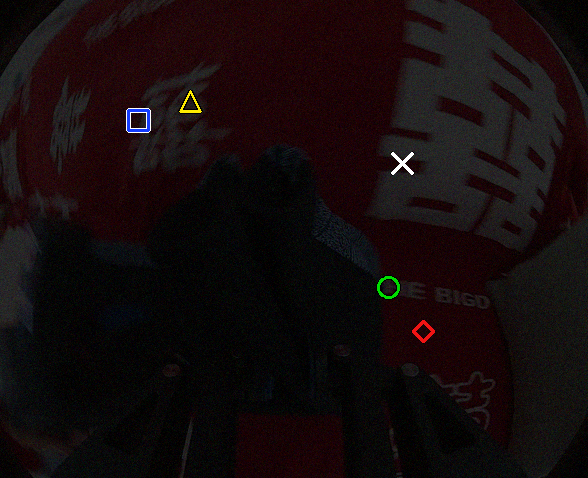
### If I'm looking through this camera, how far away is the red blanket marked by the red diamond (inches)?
approximately 9.2 inches

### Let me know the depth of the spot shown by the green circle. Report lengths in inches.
approximately 10.8 inches

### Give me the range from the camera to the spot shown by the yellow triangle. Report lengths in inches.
approximately 8.2 inches

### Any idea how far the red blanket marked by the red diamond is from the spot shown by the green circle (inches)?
approximately 3.0 inches

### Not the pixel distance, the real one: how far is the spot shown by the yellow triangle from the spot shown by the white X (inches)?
approximately 10.2 inches

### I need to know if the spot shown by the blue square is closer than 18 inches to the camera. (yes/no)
yes

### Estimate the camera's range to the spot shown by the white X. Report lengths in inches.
approximately 8.5 inches

